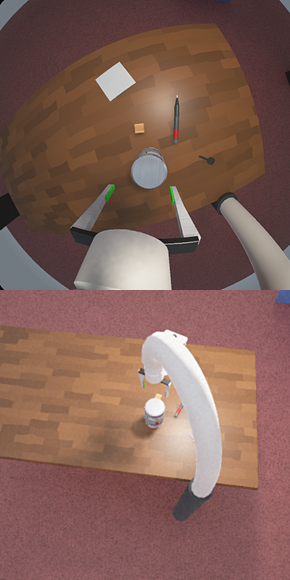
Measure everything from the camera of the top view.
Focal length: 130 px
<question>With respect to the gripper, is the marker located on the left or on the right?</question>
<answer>right</answer>
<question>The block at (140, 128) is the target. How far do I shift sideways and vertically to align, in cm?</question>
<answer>left: 2.0, then up: 7.0</answer>
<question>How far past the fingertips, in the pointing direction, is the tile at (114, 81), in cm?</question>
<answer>19.9</answer>
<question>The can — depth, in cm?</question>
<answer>25.2</answer>
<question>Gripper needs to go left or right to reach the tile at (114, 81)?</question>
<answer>left</answer>
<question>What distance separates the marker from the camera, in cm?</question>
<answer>33.5</answer>
